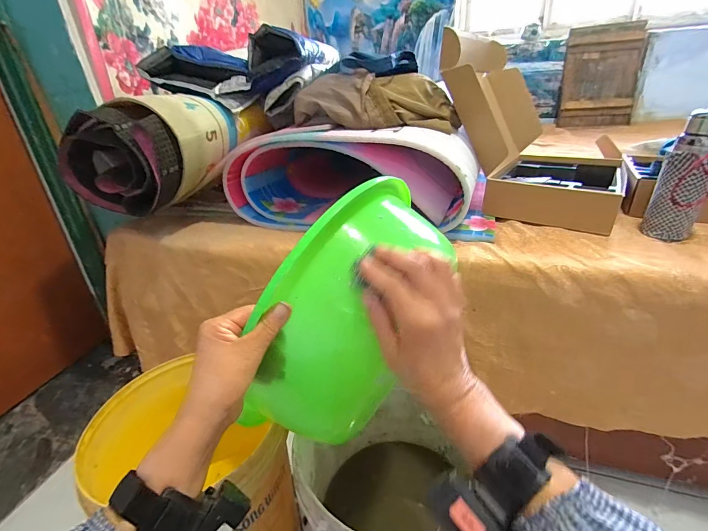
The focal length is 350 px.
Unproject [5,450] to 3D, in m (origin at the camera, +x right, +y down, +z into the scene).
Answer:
(-0.928, 0.493, 0.941)

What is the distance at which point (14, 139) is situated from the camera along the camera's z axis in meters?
1.045

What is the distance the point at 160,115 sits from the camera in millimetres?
730

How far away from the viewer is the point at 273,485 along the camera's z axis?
57.6cm

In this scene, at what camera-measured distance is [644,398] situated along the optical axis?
65.2cm

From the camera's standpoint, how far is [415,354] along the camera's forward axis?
0.286 m

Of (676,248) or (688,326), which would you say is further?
(676,248)

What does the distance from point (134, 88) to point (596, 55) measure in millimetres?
2161

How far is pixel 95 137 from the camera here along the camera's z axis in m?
0.820

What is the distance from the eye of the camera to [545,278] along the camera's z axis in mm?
613

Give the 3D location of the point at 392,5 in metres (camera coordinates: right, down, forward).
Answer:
(0.220, -1.479, 2.006)

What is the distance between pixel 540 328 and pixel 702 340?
23.8 cm

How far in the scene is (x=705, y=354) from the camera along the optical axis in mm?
595

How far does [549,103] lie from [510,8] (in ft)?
1.909

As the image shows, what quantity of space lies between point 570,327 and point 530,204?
0.945 feet

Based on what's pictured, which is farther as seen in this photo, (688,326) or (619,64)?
(619,64)

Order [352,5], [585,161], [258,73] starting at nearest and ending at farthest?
[258,73] → [585,161] → [352,5]

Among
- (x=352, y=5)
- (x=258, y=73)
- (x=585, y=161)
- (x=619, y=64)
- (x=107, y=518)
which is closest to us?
(x=107, y=518)

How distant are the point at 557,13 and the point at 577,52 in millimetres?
242

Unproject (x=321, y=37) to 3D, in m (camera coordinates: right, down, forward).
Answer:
(-0.200, -1.398, 2.164)

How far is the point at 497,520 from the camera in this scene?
0.813 ft

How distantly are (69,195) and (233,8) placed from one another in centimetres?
97.4

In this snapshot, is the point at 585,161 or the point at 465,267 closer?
the point at 465,267
